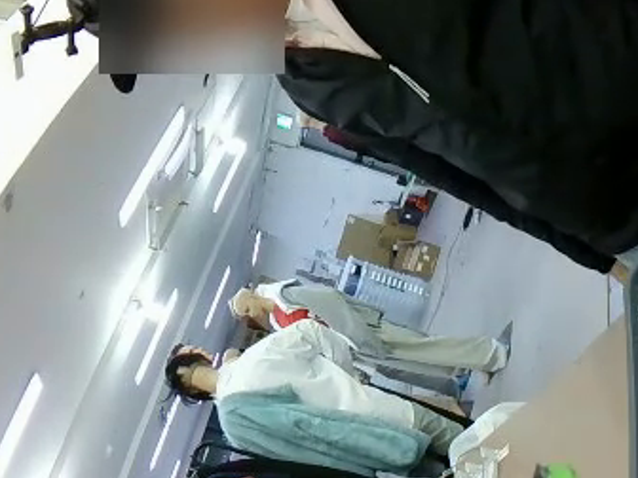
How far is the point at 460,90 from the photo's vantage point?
2.406 feet

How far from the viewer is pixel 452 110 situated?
75.5cm

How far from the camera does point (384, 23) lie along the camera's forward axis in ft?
2.366

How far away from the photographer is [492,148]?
77.5cm

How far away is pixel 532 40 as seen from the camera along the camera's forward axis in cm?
69.3

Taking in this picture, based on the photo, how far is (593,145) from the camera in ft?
2.405
